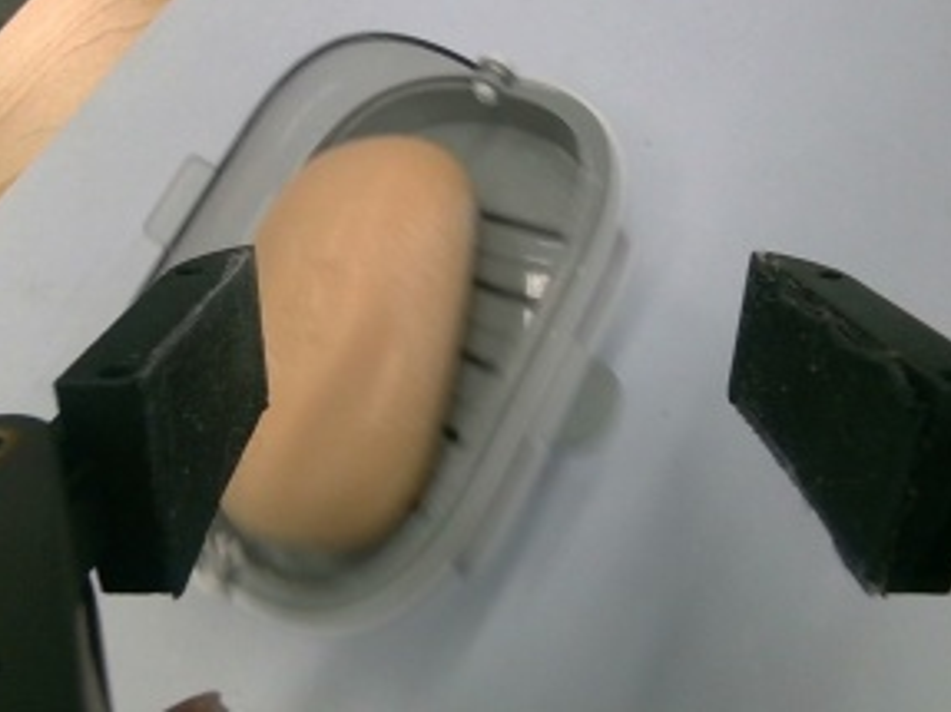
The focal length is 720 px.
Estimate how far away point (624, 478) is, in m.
0.189
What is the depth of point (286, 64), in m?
0.225
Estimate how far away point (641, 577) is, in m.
0.182
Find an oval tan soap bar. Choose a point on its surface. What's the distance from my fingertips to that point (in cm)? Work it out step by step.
Where the fingertips would meet: pixel (486, 283), depth ≈ 10.8 cm
Oval tan soap bar: pixel (362, 246), depth ≈ 16.9 cm
Forward = object depth − fingertip depth = 16.9 − 10.8 = 6.1 cm
Right of the fingertips ≈ -2.6 cm
Down from the fingertips ≈ -1.1 cm
Distance = √(forward² + right² + down²) = √(6.1² + (-2.6)² + (-1.1)²) = 6.7 cm
